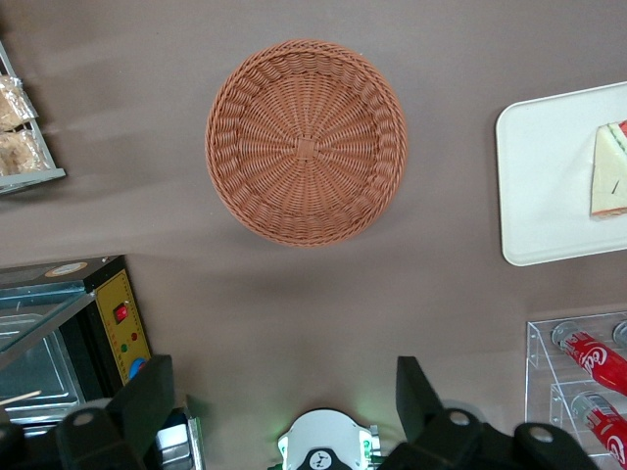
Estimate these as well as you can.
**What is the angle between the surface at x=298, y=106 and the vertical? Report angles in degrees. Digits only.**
88

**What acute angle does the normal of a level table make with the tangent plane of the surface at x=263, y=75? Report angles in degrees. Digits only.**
31

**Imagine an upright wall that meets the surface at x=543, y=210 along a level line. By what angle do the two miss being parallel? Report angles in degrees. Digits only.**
90

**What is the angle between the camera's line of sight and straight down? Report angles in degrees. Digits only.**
16

